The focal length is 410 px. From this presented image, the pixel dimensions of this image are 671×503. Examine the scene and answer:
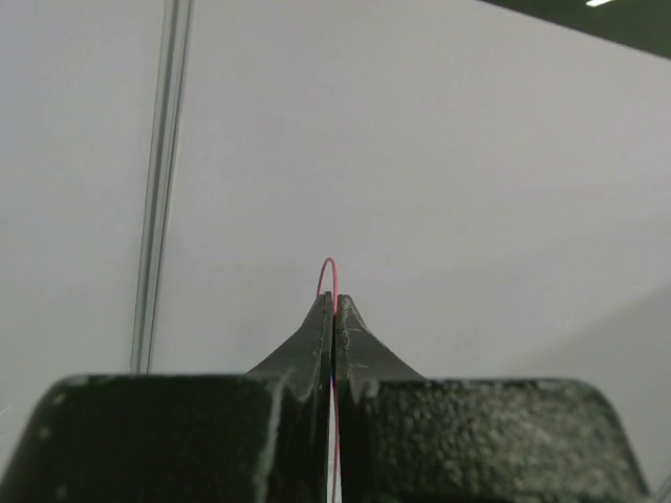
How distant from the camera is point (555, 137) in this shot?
0.670 metres

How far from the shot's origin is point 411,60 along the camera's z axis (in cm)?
63.3

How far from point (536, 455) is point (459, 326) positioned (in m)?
0.804

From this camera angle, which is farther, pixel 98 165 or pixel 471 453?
pixel 98 165

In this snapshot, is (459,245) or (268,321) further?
(268,321)

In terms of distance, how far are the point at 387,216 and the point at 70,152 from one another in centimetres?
47.2

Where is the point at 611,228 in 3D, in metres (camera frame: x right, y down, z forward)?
(0.485, -0.046, 0.722)

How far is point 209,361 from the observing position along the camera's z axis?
0.836 meters

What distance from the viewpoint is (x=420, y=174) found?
69.5 cm

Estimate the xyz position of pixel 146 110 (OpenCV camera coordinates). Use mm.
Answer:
(-295, -220, 621)

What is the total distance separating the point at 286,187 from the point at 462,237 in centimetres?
32.4

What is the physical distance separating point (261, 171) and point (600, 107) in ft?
1.846

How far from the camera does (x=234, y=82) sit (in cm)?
64.6

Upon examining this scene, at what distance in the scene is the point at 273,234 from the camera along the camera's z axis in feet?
2.419

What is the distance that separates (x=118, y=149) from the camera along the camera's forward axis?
1.888 ft

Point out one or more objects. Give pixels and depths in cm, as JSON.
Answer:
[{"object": "wall", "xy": [472, 157], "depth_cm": 68.4}]

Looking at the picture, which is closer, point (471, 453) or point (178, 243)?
point (471, 453)

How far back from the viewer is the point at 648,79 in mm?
639
